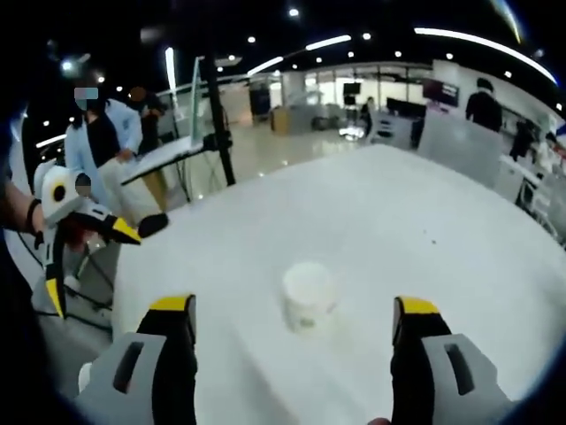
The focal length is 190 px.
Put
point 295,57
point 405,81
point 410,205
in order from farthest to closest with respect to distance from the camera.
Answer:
point 295,57 > point 405,81 > point 410,205

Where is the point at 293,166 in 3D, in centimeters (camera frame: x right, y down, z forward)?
(0.2, -16.7, 63.2)

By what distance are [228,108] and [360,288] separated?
5.686 m

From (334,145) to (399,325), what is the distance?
158.74 inches

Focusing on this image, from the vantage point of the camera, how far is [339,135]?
175.62 inches

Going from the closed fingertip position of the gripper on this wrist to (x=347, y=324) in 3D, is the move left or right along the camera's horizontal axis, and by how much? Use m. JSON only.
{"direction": "right", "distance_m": 0.055}

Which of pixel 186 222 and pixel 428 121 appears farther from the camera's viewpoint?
pixel 428 121

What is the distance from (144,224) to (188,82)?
555.8 cm

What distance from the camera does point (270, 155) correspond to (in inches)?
133.92

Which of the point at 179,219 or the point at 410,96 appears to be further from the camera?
the point at 410,96

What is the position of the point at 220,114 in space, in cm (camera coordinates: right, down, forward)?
(-23.9, -33.5, 52.8)

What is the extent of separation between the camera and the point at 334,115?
14.222 feet

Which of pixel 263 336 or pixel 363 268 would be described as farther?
pixel 363 268

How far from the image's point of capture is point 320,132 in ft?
15.147

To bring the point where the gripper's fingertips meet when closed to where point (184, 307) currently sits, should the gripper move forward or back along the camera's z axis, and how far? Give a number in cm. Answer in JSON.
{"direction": "back", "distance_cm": 5.0}

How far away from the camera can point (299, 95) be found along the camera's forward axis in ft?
14.367

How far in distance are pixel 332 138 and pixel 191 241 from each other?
14.566ft

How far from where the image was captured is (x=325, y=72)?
13.587ft

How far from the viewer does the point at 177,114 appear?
13.140ft

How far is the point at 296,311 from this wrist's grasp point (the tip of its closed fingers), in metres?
0.046

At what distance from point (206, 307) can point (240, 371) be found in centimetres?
10.6

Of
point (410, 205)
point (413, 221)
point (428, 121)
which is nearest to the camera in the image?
point (413, 221)

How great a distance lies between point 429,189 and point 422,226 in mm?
214

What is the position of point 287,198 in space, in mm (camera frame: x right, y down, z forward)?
(-11, -40, 453)

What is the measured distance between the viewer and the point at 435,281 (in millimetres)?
219

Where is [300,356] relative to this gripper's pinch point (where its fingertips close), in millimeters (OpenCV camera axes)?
(-3, 102, 40)

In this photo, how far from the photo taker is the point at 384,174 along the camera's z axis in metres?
0.549
